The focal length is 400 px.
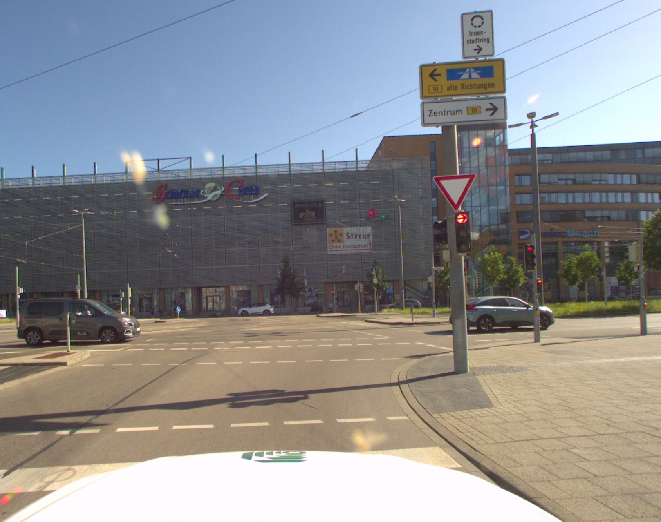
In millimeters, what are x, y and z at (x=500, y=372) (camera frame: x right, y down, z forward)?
(3215, 2146, 8101)

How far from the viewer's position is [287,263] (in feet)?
178

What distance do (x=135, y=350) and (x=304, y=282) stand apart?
50.9 meters

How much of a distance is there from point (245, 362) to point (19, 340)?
10034 millimetres

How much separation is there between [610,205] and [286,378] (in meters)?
84.7

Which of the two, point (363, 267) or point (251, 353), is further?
point (363, 267)

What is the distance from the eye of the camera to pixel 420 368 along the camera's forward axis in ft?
29.4

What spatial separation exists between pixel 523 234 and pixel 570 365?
6997cm

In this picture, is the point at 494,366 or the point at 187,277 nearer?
the point at 494,366

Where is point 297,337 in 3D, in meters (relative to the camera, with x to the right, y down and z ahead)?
(-1.42, 3.09, 16.09)

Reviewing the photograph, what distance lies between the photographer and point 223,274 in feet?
201

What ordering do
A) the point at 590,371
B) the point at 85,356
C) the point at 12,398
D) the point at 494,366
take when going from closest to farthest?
the point at 12,398
the point at 590,371
the point at 494,366
the point at 85,356

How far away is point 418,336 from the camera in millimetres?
16037

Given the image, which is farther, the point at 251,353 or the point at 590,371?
the point at 251,353

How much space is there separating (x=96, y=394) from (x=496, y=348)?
10506 mm

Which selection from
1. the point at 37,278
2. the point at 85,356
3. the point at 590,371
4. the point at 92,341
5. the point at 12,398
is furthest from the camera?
the point at 37,278

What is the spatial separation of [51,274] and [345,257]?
4793 centimetres

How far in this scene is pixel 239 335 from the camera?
663 inches

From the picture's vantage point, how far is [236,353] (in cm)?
1117

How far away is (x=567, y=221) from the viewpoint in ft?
245

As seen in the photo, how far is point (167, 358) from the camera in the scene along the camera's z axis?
33.0 feet

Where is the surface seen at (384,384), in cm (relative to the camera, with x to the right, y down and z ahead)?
(95, 226, 740)

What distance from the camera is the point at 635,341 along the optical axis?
1284 cm
